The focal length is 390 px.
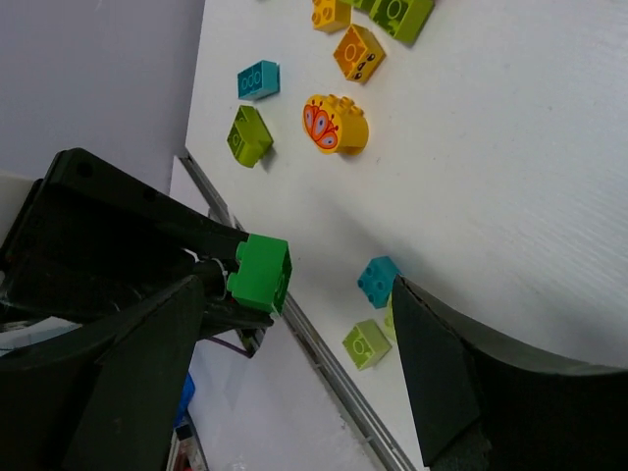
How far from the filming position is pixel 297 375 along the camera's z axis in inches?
18.33

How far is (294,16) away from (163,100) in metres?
0.37

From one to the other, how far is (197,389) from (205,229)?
68.6 centimetres

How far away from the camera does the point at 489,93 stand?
0.822 ft

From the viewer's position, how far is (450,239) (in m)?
0.28

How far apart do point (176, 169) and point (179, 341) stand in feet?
2.30

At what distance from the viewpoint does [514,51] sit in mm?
235

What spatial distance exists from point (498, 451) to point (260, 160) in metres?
0.46

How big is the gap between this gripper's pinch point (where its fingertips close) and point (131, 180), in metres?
0.12

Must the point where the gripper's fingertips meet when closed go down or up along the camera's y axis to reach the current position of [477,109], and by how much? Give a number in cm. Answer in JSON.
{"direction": "up", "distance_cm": 10.6}

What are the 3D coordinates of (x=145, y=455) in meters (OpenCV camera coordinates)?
(-0.043, 0.055, 0.097)

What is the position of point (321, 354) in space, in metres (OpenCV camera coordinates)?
(0.008, 0.127, 0.430)

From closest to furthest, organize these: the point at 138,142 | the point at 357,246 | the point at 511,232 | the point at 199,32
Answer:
the point at 511,232 < the point at 357,246 < the point at 199,32 < the point at 138,142

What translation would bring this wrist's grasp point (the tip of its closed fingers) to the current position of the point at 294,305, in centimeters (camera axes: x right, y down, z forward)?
(-1.7, 6.1, 31.6)

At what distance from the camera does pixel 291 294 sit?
1.529 feet

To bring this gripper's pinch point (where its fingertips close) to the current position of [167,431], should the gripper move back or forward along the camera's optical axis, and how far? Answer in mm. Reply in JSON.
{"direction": "back", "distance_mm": 37}

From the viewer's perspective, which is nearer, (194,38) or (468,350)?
(468,350)

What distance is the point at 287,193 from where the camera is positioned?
1.489 feet

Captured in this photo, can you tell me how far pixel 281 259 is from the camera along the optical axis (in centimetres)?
18.2

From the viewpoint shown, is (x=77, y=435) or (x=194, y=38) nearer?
(x=77, y=435)

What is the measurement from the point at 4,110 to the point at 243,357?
1.713 ft

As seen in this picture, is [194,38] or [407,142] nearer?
[407,142]

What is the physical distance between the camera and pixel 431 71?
28.4 centimetres

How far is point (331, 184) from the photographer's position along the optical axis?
1.276 ft

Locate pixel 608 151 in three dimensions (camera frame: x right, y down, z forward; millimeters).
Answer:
(157, -48, 202)

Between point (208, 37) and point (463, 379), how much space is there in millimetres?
652

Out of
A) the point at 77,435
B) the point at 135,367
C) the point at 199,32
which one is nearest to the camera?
the point at 77,435
